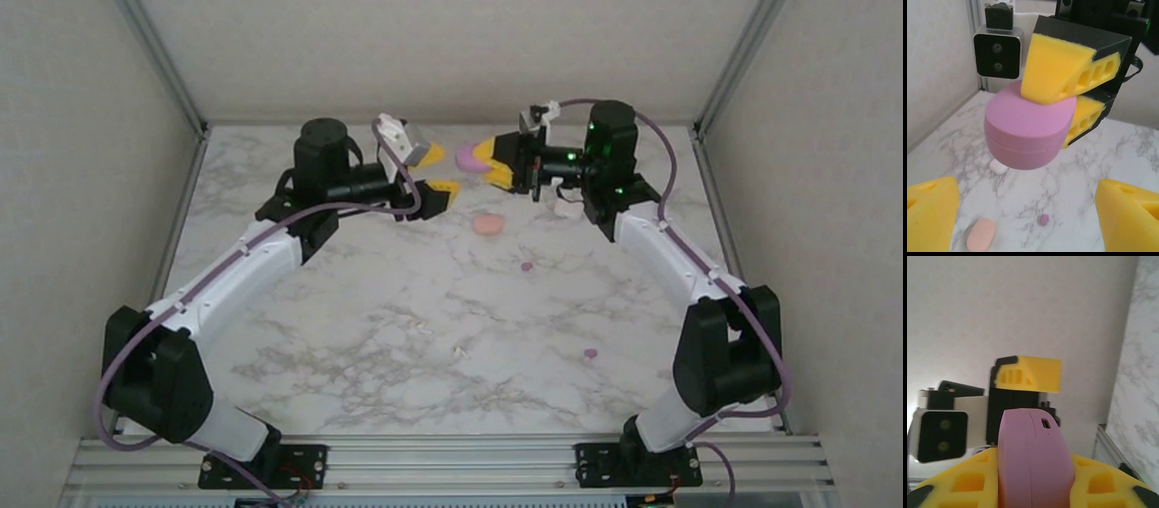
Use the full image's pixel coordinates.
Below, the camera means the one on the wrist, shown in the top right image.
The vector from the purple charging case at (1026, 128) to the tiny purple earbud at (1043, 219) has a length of 14.0 inches.
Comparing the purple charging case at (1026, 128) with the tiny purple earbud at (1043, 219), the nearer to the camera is the purple charging case.
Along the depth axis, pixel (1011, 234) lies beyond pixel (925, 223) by 12.5 inches.
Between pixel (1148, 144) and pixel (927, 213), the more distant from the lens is pixel (1148, 144).
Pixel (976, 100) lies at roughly 29.2 inches from the camera.
